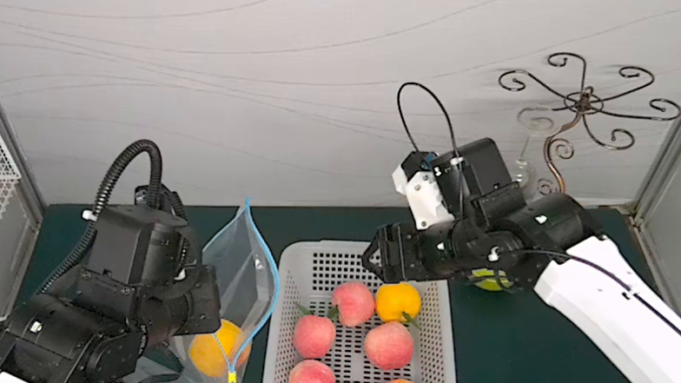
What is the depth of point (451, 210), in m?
0.631
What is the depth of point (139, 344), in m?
0.488
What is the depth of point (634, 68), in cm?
97.8
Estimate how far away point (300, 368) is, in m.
0.937
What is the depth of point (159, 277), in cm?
51.0
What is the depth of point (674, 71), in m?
1.054
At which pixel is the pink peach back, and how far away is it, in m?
(353, 302), 1.016 m
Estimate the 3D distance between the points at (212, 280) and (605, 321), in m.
0.347
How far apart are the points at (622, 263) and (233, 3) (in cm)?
68.8
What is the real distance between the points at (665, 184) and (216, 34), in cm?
86.4
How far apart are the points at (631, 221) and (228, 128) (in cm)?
79.6
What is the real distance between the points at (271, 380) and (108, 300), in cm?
43.0
